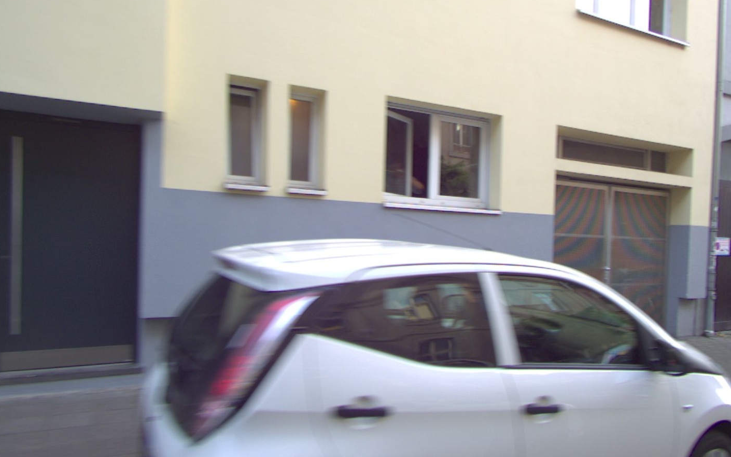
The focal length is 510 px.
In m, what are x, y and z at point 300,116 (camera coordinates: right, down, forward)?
(-0.70, -1.15, 5.55)

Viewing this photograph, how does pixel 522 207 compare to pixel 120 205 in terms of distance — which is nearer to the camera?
pixel 120 205

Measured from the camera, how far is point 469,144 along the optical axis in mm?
6937

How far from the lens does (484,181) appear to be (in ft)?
21.8

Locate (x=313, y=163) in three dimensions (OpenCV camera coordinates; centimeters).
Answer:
(-56, -67, 558)

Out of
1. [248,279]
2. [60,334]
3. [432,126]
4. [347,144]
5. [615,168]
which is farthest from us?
[615,168]

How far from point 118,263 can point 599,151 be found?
6.83 m

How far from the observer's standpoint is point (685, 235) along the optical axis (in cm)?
807

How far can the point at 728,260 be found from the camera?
9321 millimetres

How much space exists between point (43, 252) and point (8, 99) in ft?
4.02

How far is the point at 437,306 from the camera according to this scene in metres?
2.12

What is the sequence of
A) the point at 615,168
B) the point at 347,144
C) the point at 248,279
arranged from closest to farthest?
1. the point at 248,279
2. the point at 347,144
3. the point at 615,168

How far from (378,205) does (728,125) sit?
7.19 meters

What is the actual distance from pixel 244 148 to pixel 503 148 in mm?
3169

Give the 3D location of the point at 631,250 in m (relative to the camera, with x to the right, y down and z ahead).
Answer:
(4.22, 0.33, 8.01)

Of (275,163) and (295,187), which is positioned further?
(295,187)

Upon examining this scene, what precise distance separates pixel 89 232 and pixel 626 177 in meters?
6.97

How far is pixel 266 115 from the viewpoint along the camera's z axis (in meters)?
5.14

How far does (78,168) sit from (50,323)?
4.39 feet

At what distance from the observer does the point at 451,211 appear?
610 cm

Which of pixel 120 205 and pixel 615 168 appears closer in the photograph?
pixel 120 205

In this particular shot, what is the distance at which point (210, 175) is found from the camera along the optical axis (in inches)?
192

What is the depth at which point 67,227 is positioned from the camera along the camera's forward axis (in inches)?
181
